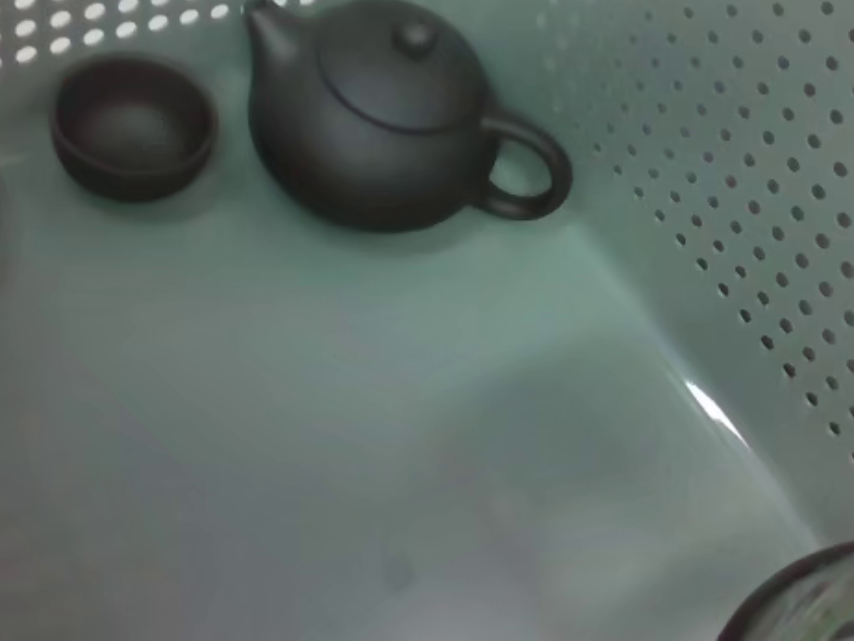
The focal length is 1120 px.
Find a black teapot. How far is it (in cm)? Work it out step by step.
Pixel: (378, 123)
Endpoints: (249, 114), (515, 114)
Apparent size = 515 - 249 = 266 px
True size ≈ 8.6 cm
Distance from the camera = focal length · true size / apparent size = 1120 · 8.6 / 266 = 36.2 cm
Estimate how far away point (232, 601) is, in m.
0.282
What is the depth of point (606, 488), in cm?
33.1
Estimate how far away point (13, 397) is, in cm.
29.7
